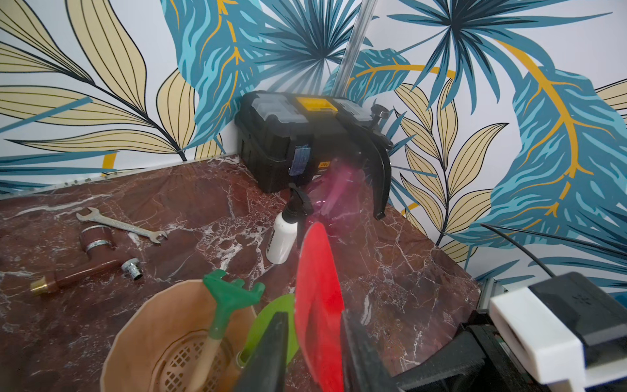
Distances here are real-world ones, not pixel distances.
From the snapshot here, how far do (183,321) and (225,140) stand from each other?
475mm

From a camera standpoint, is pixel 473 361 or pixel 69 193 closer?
pixel 473 361

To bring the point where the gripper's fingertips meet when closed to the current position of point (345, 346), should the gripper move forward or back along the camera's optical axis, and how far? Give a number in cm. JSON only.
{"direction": "back", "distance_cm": 2.0}

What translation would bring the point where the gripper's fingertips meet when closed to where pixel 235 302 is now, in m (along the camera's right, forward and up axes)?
(-0.092, 0.163, -0.067)

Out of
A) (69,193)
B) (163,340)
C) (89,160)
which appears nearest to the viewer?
(163,340)

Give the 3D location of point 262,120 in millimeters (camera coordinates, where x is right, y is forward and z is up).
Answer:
(-116, 501, 159)

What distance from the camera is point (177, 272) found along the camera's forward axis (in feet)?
1.246

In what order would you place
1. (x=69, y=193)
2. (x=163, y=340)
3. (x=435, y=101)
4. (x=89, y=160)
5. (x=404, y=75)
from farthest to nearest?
(x=404, y=75)
(x=435, y=101)
(x=89, y=160)
(x=69, y=193)
(x=163, y=340)

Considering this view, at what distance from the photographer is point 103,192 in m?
0.434

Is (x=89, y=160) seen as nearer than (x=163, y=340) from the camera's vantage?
No

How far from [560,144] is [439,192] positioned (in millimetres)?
272

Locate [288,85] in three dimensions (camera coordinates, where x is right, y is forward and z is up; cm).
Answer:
(-7.6, 68.2, 31.9)

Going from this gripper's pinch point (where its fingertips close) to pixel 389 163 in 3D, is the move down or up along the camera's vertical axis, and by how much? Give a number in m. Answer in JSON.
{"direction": "up", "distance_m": 0.104}

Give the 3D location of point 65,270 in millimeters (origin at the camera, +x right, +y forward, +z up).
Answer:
(-357, 316, -101)

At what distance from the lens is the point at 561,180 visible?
1.632ft

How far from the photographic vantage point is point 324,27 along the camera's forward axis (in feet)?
2.105

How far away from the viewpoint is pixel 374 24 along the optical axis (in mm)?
693

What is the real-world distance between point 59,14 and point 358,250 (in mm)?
656

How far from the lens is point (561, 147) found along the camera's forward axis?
0.484 metres

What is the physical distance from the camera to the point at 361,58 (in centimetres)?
75.1

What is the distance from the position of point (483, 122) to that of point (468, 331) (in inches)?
22.59

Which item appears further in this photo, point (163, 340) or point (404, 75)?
point (404, 75)

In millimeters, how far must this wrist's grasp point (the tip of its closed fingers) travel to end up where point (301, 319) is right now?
12

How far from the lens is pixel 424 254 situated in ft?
2.048

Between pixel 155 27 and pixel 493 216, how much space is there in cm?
87.9

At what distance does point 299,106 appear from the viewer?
0.577 metres

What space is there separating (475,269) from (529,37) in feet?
1.874
